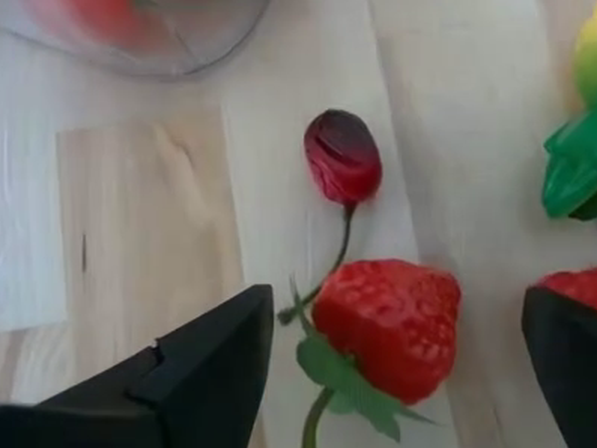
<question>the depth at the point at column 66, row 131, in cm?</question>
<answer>13.5</answer>
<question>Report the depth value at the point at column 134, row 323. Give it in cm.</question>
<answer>12.4</answer>
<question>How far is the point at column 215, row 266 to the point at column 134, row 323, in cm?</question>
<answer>2.4</answer>
